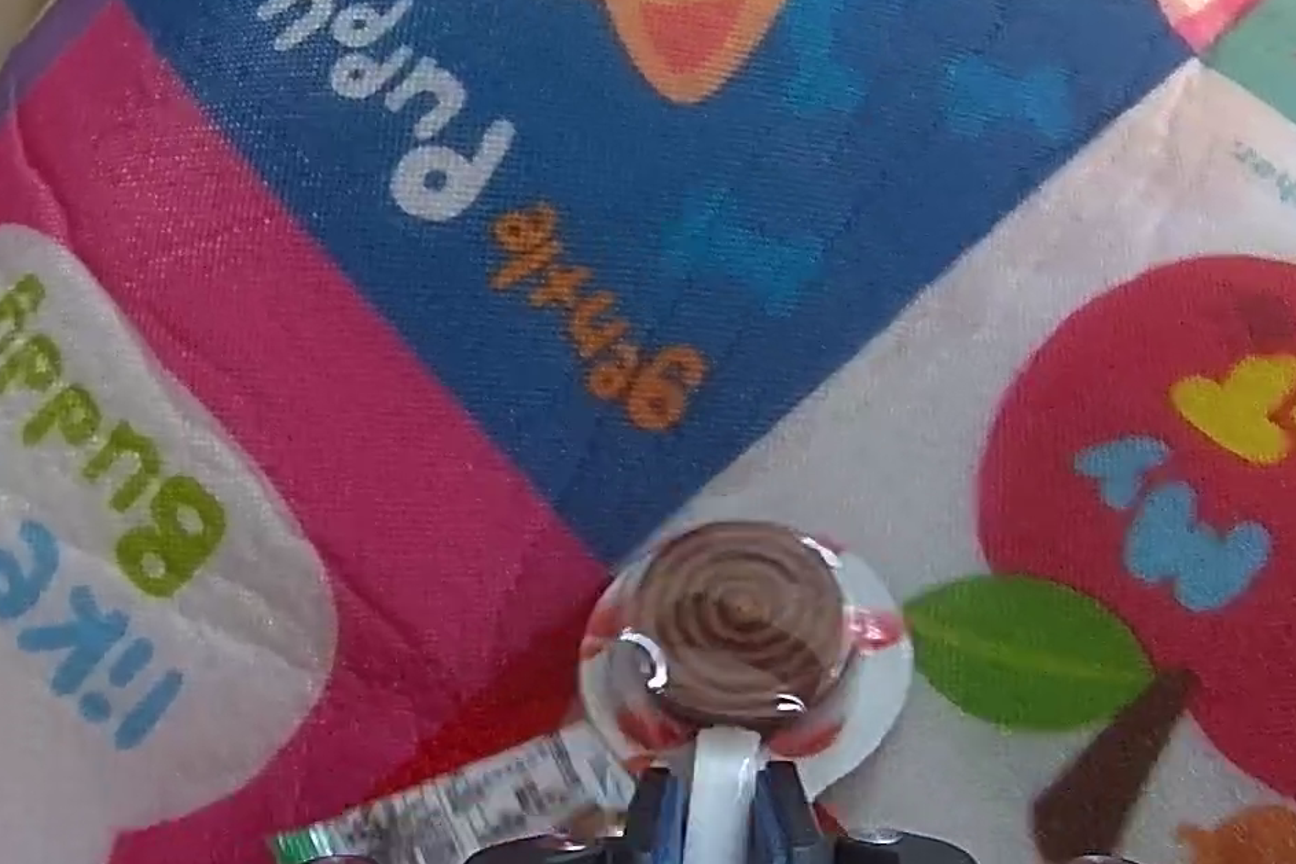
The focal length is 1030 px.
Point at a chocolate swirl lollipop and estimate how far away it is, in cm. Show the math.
Position in the image: (740, 602)
Edges: (634, 614), (846, 633)
Size in the image = sqrt((846 - 634)^2 + (633 - 614)^2) = 213 px
Physical size ≈ 3.3 cm
Distance from the camera = focal length * physical size / size in the image = 1030 * 3.3 / 213 = 16.0 cm
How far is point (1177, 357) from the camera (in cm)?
19.7
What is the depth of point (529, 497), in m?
0.202
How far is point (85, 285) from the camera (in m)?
0.173
